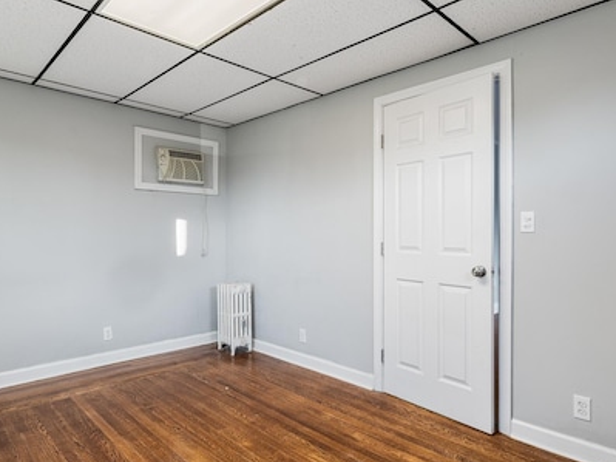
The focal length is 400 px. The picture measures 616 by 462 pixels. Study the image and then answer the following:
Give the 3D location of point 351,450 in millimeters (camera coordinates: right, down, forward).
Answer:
(236, 1242, 2303)

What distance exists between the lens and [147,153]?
390cm

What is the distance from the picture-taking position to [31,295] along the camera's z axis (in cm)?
318

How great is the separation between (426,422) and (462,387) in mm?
325

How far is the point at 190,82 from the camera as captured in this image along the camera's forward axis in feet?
10.4

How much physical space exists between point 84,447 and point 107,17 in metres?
2.44

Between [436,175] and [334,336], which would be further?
[334,336]

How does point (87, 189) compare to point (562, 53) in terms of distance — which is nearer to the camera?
point (562, 53)

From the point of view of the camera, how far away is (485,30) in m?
2.45

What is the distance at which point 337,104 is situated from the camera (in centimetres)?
345

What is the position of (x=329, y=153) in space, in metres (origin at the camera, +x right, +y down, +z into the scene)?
(0.17, -0.67, 3.51)

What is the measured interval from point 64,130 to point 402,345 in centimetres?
330

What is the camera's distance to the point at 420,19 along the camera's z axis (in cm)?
231

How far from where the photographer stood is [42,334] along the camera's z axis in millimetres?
3232

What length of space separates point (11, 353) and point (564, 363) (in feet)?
12.7

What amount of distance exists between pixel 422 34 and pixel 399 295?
69.0 inches

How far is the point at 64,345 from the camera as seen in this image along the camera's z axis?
132 inches

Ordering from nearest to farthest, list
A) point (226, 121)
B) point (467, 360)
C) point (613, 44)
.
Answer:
point (613, 44)
point (467, 360)
point (226, 121)

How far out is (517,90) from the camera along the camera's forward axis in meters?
2.48

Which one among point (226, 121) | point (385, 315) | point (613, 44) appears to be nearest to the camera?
point (613, 44)

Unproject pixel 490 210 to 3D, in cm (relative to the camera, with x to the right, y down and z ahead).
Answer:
(110, -12, 253)

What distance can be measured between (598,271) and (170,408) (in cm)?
274

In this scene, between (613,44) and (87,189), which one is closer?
(613,44)
